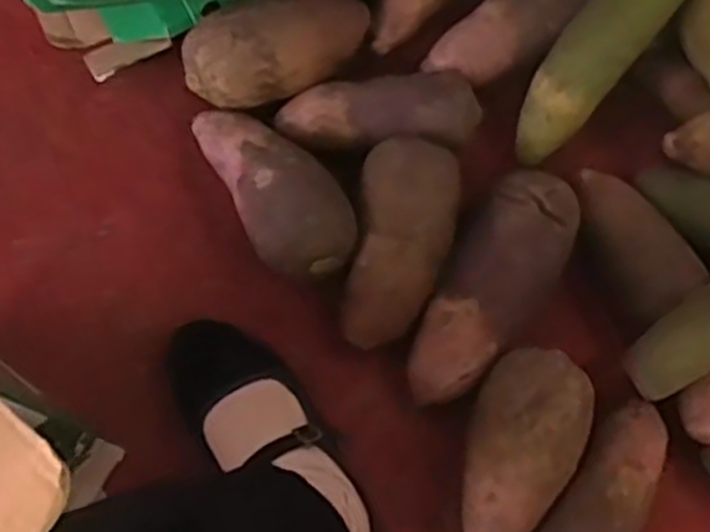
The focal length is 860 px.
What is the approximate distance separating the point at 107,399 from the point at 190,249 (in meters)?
0.14

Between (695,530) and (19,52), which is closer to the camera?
(695,530)

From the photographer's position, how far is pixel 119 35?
0.77 metres

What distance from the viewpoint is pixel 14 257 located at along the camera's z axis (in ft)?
2.33

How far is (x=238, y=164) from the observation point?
68.9 centimetres

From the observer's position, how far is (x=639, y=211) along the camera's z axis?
709 millimetres

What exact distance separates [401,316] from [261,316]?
0.401ft

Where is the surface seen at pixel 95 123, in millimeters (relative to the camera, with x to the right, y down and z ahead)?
(-229, -126, 745)

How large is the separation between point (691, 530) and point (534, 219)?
273 mm

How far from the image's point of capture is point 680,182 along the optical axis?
0.72 meters

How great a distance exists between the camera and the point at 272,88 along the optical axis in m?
0.71

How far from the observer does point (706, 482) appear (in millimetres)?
683

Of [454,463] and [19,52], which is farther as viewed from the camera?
[19,52]

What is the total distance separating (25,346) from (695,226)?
0.55 m

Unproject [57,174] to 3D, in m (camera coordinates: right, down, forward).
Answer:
(-0.259, -0.080, 0.734)

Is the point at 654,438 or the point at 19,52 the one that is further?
the point at 19,52

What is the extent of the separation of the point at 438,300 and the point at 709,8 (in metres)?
0.34

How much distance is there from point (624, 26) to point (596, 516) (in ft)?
1.25

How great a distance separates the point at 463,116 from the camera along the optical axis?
71.7cm

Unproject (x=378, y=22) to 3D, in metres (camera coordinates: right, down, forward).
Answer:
(0.021, -0.215, 0.759)

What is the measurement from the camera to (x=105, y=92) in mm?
747
